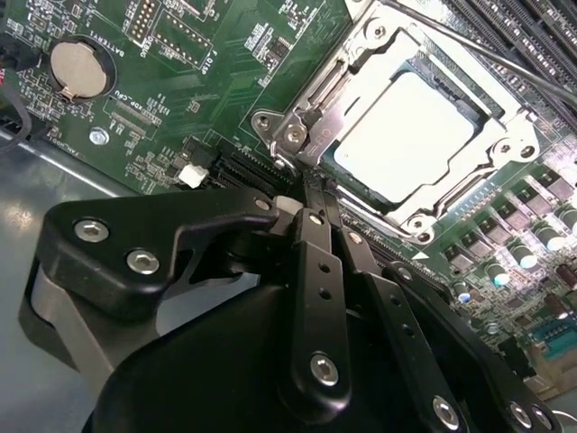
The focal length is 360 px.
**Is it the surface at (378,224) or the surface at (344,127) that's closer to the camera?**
the surface at (344,127)

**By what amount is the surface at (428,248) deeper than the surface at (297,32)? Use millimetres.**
51mm

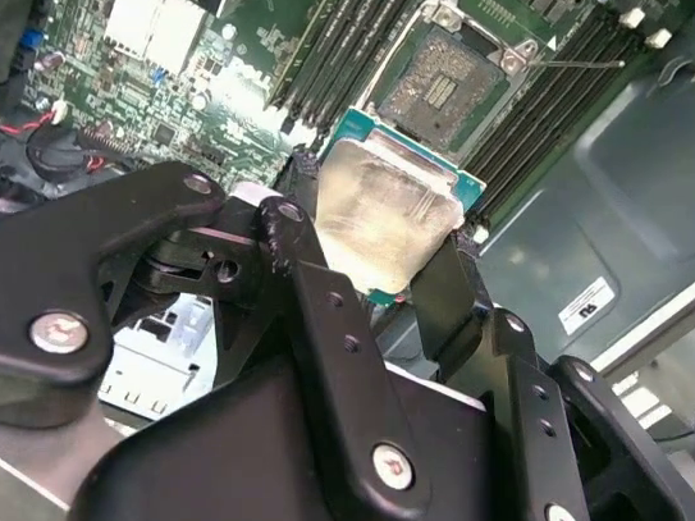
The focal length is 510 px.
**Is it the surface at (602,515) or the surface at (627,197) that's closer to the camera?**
the surface at (602,515)

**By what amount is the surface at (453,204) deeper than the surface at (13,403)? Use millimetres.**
87mm

